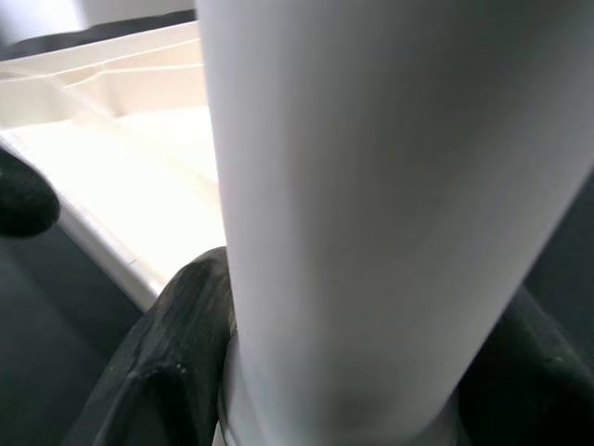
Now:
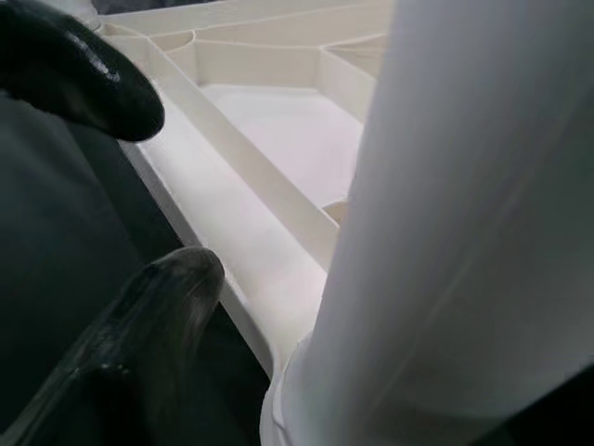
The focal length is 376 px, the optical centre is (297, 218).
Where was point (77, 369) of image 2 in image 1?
on the gripper
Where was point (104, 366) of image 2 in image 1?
on the gripper
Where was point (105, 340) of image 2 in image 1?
on the gripper
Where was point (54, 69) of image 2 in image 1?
out of view
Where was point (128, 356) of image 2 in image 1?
on the gripper
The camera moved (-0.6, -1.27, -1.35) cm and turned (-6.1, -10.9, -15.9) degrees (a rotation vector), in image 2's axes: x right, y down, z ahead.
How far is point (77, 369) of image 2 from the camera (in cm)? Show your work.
Same point in image 1: it moves with the camera, so can't triangulate
Depth by eye ~ 5.7 cm
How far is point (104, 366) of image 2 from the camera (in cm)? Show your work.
Same point in image 1: it moves with the camera, so can't triangulate
Depth by eye ~ 5.7 cm
